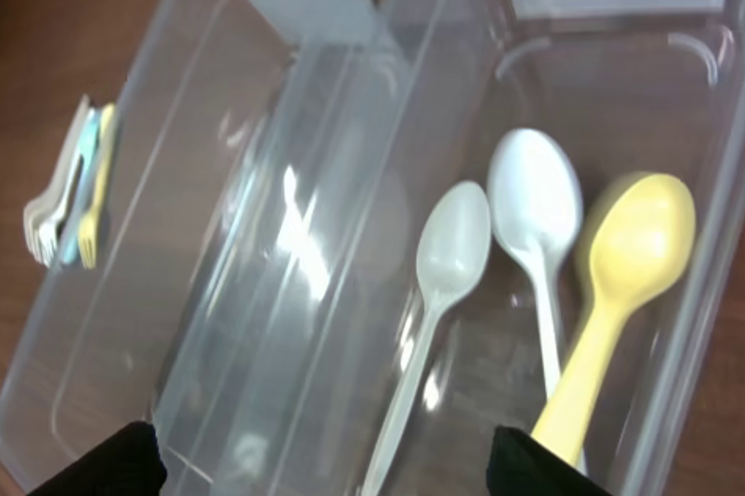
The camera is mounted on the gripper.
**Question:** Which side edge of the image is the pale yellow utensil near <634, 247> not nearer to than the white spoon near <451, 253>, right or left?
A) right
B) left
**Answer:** B

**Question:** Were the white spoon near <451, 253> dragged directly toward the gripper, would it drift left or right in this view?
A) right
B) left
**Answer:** B

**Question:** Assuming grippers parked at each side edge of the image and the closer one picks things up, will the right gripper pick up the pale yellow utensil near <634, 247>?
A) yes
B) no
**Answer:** A

